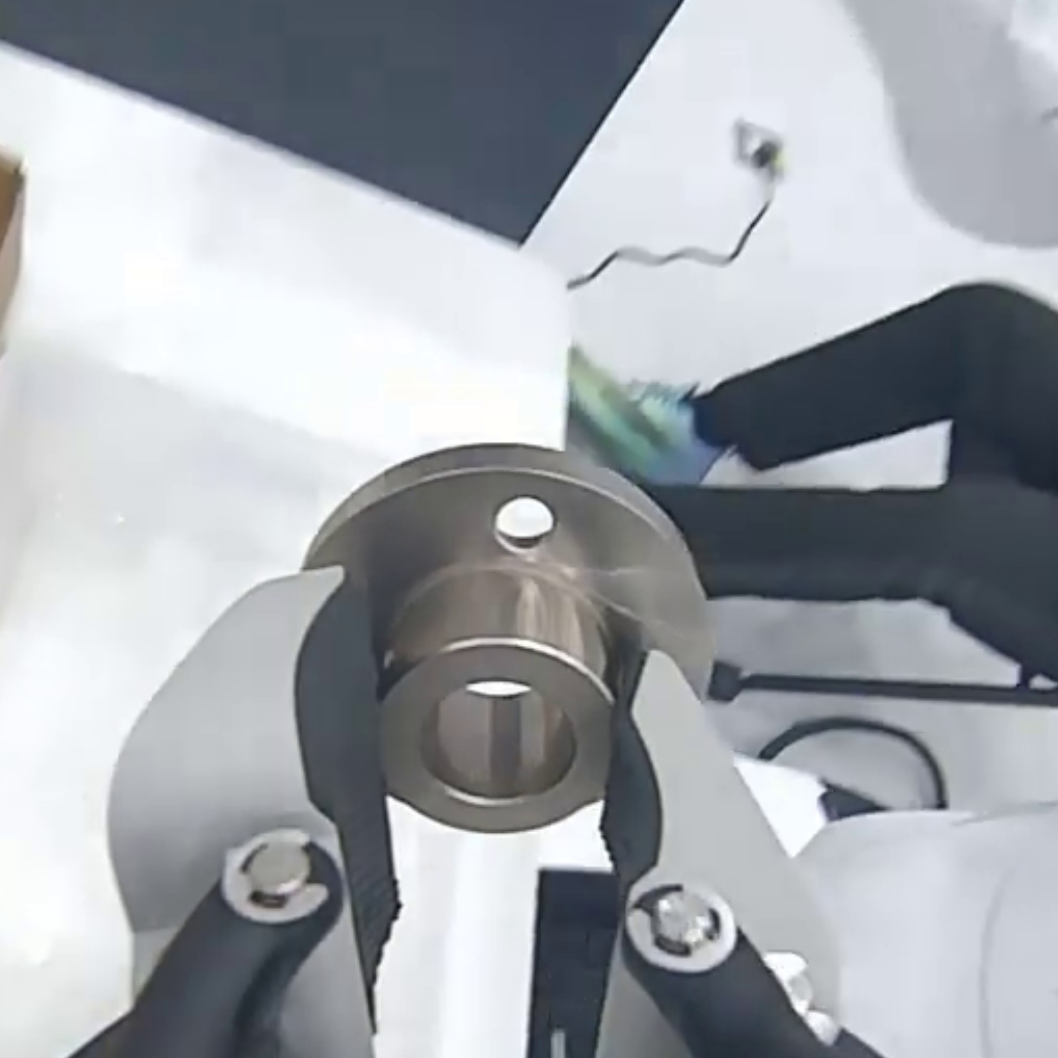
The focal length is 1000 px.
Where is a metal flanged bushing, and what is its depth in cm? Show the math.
Position in the image: (512, 572)
Opposite edges: (459, 450), (586, 802)
Size in pixels = √((586 - 459)² + (802 - 450)²) = 374 px
Actual size ≈ 5.1 cm
Depth = focal length · actual size / size in pixels = 1000 · 5.1 / 374 = 13.6 cm
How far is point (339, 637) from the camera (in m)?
0.122
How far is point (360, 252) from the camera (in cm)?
55.4
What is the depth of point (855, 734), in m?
1.530
